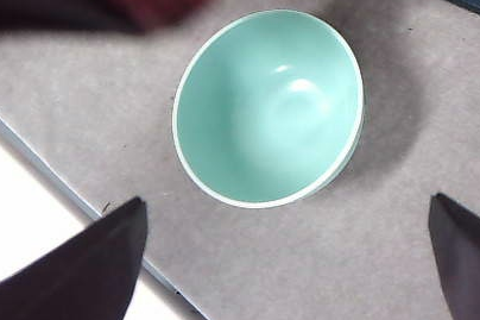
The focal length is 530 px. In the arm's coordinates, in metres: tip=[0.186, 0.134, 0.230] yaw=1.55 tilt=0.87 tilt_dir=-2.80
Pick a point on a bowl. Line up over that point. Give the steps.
Bowl: at (269, 107)
Spot straight below the gripper: (428, 282)
Offset right in the picture ≈ -0.095 m
Offset up in the picture ≈ 0.113 m
Picture right, in the arm's axes = (cos(yaw), sin(yaw)) = (cos(1.55), sin(1.55)) = (0.021, 1.000)
Picture up, in the arm's axes = (-sin(yaw), cos(yaw)) = (-1.000, 0.021)
Move = offset right × picture right + offset up × picture up = -0.095 × (0.021, 1.000) + 0.113 × (-1.000, 0.021) = (-0.115, -0.093) m
Target = tip + move = (0.186, 0.134) + (-0.115, -0.093) = (0.071, 0.041) m
Length of the move = √((-0.115)² + (-0.093)²) = 0.148 m
Lined up before the move (within 0.02 m)? 0.148 ≥ 0.02, so no
